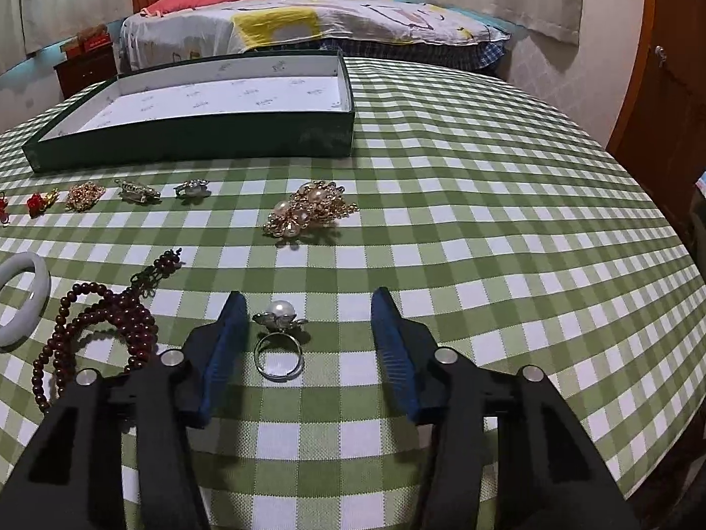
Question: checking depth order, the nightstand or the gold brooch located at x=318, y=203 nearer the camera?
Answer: The gold brooch.

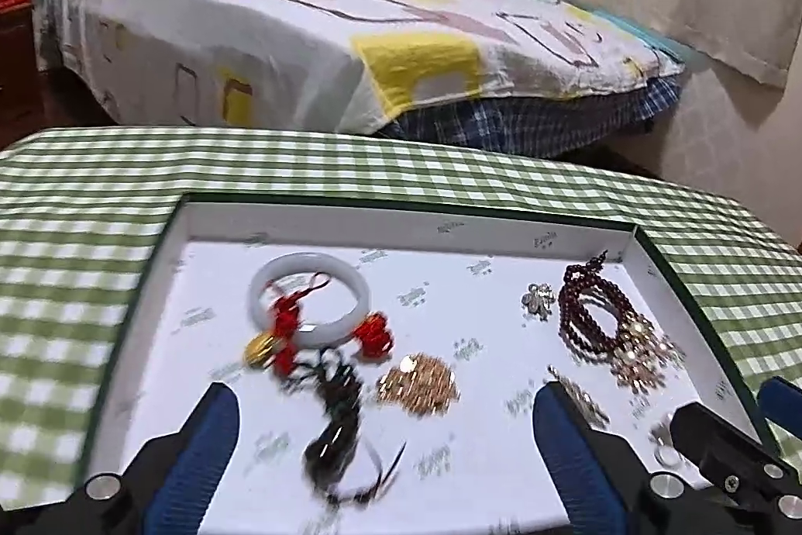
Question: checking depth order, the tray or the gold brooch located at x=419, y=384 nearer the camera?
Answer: The gold brooch.

